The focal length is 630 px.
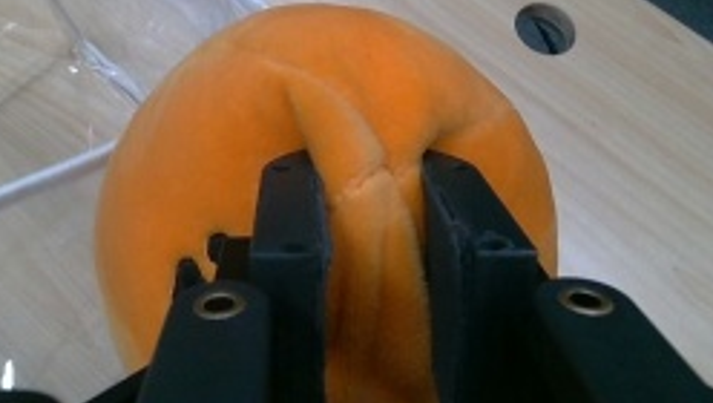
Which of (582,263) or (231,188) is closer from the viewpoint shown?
(231,188)

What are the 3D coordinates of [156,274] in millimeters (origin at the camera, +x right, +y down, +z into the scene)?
(-42, 15, 129)

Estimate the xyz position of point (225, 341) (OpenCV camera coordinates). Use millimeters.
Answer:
(-13, 14, 64)

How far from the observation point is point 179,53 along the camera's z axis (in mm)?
443

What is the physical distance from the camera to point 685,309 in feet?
1.434

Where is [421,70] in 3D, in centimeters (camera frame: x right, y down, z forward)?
(1.2, -2.5, 11.7)

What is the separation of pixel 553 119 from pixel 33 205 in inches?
14.54

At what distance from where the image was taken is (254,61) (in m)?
0.115

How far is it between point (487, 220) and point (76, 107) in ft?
1.321

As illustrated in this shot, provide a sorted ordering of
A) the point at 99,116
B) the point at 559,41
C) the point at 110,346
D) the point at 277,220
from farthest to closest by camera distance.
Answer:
the point at 559,41
the point at 99,116
the point at 110,346
the point at 277,220

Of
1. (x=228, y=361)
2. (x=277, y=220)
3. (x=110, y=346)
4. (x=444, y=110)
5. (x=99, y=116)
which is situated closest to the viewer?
(x=228, y=361)

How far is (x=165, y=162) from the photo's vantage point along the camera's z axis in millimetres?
127

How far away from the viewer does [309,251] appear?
7.4 cm

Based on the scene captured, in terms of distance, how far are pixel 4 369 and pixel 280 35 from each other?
33.2 centimetres

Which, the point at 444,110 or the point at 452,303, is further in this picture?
the point at 444,110

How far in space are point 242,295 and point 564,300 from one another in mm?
36

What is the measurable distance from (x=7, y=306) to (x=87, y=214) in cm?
7.2

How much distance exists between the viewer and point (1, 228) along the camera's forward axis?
15.16 inches

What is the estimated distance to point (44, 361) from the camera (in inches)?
14.38

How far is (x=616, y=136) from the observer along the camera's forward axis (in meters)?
0.474

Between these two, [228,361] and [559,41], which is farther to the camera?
[559,41]

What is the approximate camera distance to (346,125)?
0.317 ft

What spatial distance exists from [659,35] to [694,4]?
40.85 inches
